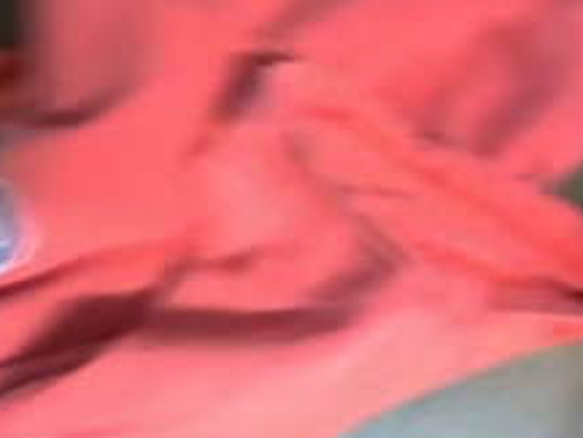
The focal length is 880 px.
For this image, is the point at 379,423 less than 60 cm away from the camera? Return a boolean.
True

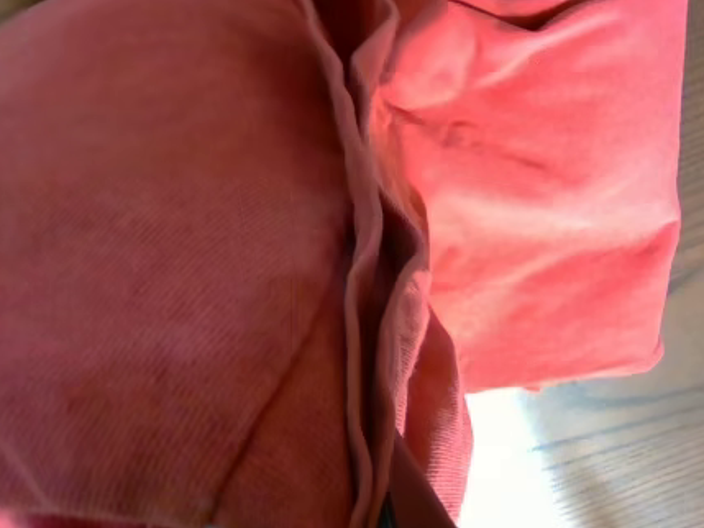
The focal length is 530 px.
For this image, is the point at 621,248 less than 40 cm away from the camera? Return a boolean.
True

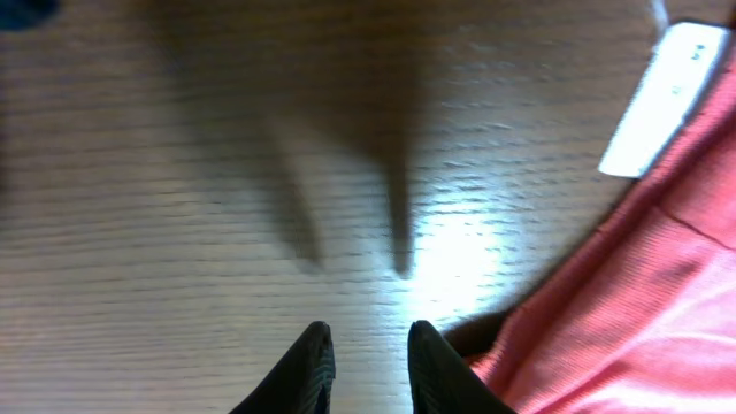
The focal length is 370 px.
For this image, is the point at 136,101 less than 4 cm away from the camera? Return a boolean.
False

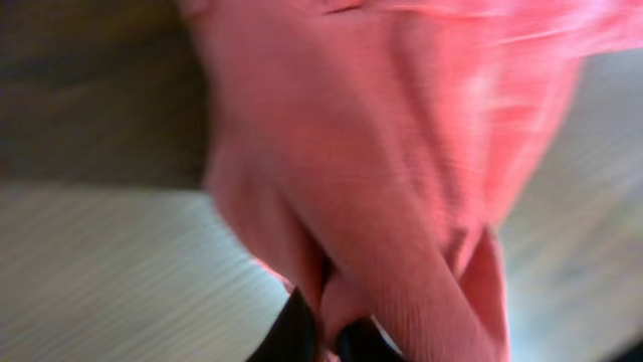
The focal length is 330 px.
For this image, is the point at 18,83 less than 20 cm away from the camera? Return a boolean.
True

